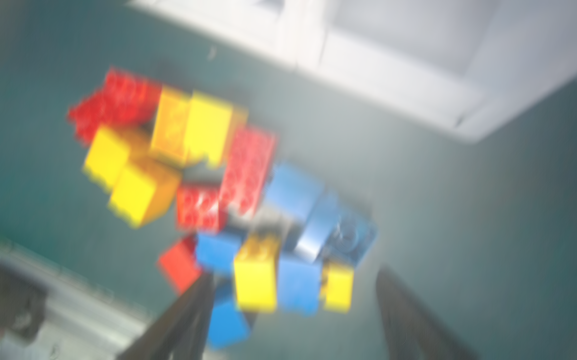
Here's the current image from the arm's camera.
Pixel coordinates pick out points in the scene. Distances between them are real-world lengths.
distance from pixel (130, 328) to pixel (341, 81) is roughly 315 millimeters
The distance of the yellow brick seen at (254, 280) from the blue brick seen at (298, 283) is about 35 millimeters.
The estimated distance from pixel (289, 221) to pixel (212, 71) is 140 millimeters.
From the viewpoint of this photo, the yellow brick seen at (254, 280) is 158 millimeters away.
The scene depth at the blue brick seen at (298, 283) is 154 millimeters.
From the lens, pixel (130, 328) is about 222 millimeters away.
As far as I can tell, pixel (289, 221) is 182 millimeters from the camera.
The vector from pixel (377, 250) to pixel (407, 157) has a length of 76 millimeters.
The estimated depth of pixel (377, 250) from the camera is 172 millimeters.
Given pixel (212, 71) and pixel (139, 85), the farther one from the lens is pixel (212, 71).
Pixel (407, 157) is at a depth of 159 millimeters.
